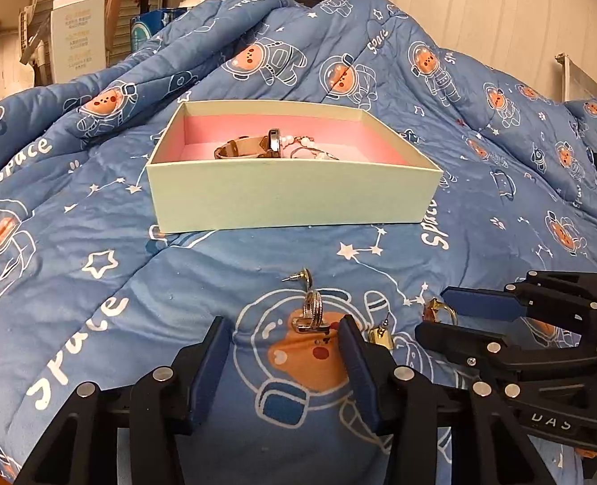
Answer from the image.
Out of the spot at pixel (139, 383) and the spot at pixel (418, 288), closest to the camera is the spot at pixel (139, 383).
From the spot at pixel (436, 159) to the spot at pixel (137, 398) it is 396 mm.
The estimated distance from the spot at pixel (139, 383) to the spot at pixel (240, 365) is 48 mm.
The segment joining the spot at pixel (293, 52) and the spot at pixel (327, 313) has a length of 354 mm.
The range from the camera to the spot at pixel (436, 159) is 333 mm.
